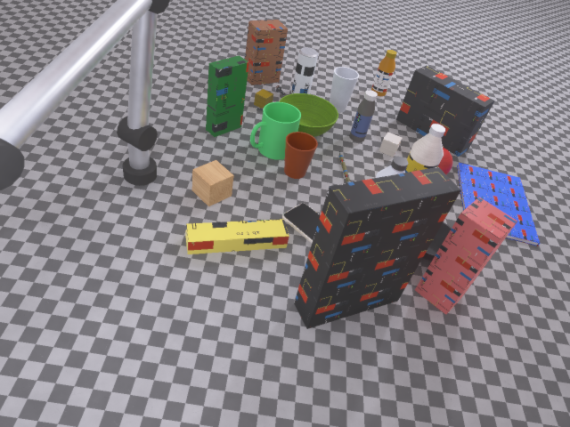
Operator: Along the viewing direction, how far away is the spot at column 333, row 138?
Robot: 1203 millimeters
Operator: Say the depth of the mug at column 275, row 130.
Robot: 1041 millimeters
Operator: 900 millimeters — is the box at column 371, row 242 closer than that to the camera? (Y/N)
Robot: Y
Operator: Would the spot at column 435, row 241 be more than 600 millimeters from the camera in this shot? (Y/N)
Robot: Y
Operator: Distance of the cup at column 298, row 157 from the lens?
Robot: 1006 millimeters
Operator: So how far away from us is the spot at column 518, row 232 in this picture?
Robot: 1033 millimeters
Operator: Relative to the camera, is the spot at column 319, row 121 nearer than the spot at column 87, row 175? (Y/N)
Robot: N
